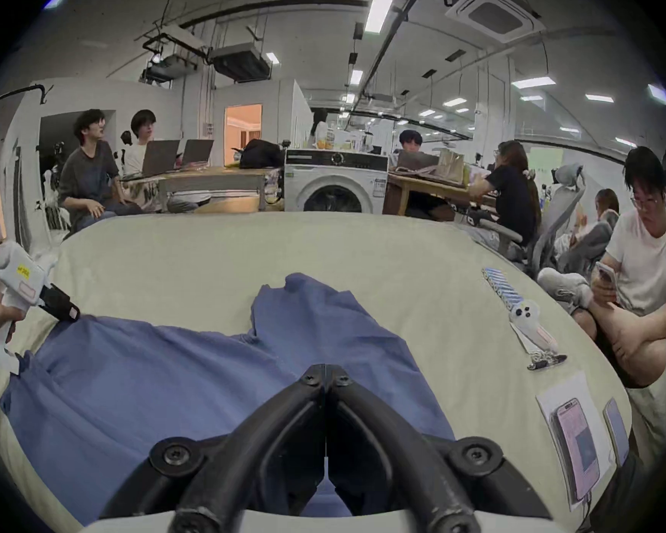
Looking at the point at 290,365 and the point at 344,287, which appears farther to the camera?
the point at 344,287

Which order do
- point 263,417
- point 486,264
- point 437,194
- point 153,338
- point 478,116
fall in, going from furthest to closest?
point 478,116 → point 437,194 → point 486,264 → point 153,338 → point 263,417

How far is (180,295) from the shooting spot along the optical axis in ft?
1.062

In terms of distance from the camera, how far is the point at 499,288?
1.407 ft

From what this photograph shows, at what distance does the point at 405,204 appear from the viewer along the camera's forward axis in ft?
4.166

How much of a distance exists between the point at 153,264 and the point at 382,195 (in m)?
1.152

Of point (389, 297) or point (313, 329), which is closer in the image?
point (313, 329)

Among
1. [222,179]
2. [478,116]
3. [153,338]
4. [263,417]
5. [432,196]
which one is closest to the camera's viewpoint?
[263,417]

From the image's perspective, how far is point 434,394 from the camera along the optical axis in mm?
208

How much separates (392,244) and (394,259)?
10.9cm

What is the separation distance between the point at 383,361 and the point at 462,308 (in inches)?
8.71

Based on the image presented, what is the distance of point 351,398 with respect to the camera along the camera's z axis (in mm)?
76

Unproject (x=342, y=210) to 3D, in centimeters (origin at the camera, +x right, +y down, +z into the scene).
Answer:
(6.0, -33.9, 128.1)

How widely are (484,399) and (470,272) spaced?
380 millimetres

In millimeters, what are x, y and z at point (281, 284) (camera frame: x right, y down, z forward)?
(-94, 32, 387)

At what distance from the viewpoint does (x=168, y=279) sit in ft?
1.184

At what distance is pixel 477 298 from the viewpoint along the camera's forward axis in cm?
39.3

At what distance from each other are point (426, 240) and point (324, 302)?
1.700 feet

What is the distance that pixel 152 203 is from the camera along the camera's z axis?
123.5 cm

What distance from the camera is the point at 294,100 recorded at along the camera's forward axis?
4.759 meters

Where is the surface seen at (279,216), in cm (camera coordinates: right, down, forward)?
(-20.9, -19.6, 81.8)

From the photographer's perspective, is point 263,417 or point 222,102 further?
point 222,102

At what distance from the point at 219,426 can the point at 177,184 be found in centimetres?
131.7
